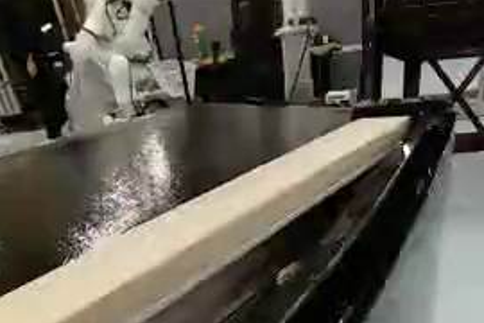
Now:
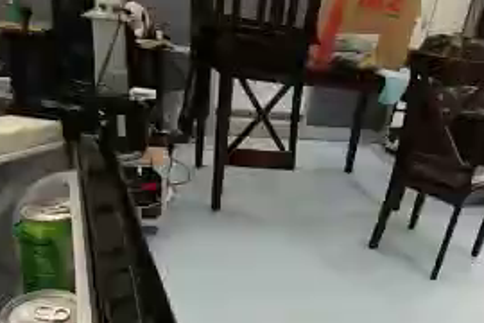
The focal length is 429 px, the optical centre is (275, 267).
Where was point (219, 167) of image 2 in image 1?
hidden
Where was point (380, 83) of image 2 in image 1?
out of view
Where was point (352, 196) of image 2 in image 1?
out of view
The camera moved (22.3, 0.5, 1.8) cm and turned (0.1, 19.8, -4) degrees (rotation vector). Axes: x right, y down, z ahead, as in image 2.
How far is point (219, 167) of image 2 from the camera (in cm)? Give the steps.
Same point in image 1: hidden, so can't triangulate
Depth by eye ~ 219.6 cm
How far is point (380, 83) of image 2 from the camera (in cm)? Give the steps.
Same point in image 1: out of view, so can't triangulate
Depth by eye ~ 219.4 cm
